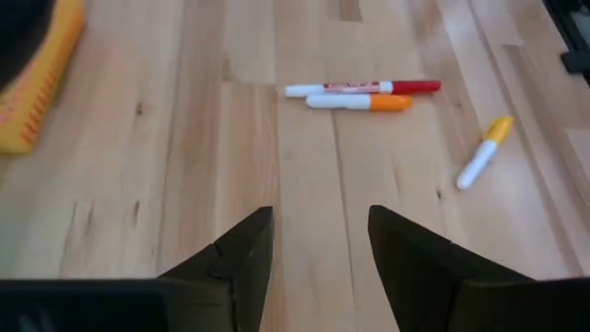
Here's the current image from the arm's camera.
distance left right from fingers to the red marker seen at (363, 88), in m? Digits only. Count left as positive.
-0.043
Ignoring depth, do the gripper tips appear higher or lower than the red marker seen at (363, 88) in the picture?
lower
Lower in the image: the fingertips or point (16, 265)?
point (16, 265)
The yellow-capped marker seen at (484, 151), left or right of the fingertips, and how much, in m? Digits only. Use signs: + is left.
-0.139
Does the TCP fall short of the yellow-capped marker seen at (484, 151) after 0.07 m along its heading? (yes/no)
yes
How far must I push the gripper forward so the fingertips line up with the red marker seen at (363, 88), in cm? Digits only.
15.4
